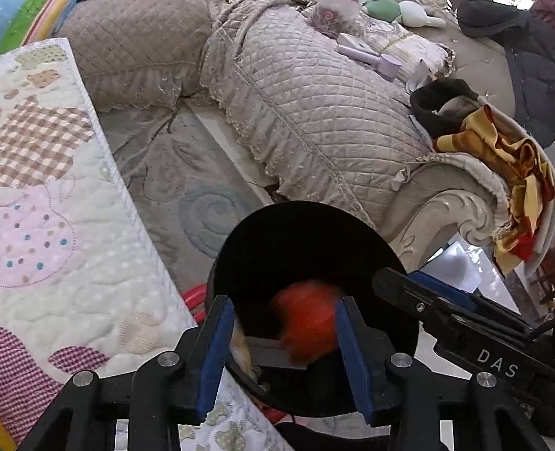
| distance from camera to the point at (424, 166) | 55 centimeters |
| straight-line distance the point at (272, 193) to the point at (457, 264) | 65 centimeters |
| nearer the camera, the point at (379, 268) or the point at (272, 193) | The point at (379, 268) |
| foreground pick, the point at (457, 264) vs the point at (77, 259) | The point at (77, 259) |
| dist the point at (424, 166) to the point at (77, 259) | 60 centimeters |
| camera-nearest of the point at (354, 42) and the point at (164, 100) | The point at (354, 42) |
| the point at (164, 100) distance from the point at (379, 268) | 98 centimeters |
